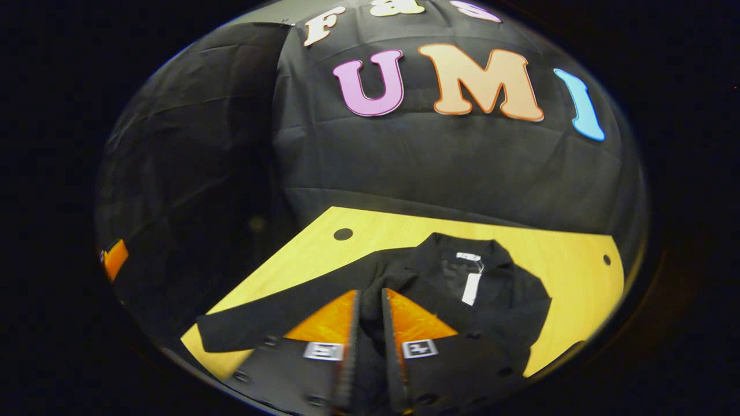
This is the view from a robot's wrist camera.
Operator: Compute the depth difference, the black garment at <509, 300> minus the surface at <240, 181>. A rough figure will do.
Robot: -482 mm.
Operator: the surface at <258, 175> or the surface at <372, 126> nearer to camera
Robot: The surface at <372, 126>.
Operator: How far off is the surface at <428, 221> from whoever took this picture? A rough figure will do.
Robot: 528 mm.
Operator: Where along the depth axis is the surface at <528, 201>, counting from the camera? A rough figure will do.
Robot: 452 mm.
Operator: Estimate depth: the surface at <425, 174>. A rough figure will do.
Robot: 629 mm.
